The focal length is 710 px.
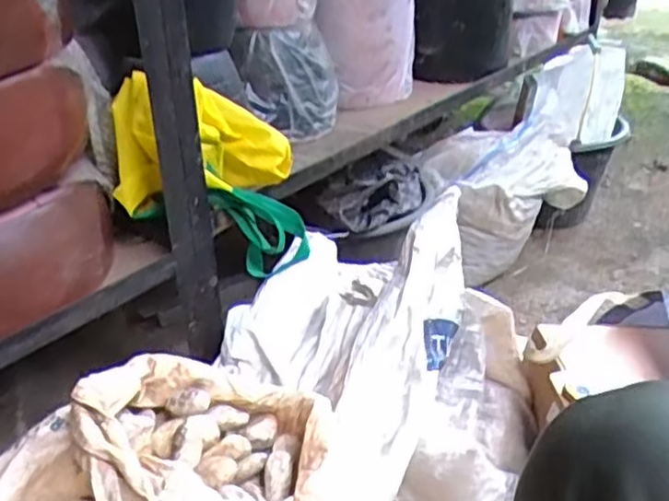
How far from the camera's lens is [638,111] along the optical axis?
166.0 cm

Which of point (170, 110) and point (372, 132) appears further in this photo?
point (372, 132)

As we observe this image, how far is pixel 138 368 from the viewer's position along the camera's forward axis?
0.674m

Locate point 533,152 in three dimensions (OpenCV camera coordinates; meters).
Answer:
(0.325, -0.160, 1.157)

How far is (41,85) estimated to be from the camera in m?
0.619

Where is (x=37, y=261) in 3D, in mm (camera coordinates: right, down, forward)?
(-285, 10, 679)

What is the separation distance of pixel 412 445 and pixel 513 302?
1.687 feet

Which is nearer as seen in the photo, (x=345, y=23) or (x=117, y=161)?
(x=117, y=161)

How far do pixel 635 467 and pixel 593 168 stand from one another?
3.559ft

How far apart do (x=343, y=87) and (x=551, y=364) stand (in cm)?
50.3

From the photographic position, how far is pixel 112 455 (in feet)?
1.665

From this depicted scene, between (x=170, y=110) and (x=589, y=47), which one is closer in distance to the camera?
(x=170, y=110)

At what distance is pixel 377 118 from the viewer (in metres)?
1.024

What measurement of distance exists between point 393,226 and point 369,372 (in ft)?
1.068

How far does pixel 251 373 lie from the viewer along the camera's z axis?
766mm

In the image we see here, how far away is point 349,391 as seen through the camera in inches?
27.07

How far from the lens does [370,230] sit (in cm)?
97.8

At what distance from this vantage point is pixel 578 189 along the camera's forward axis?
1.196 m

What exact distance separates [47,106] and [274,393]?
34.8 centimetres

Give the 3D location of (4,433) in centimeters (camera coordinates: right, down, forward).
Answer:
(-42.9, 23.8, 91.9)

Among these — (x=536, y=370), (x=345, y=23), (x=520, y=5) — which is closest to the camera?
(x=536, y=370)

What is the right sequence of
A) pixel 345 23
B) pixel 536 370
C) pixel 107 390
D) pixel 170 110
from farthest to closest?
pixel 345 23 > pixel 536 370 > pixel 170 110 > pixel 107 390

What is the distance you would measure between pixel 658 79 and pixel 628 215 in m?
0.604
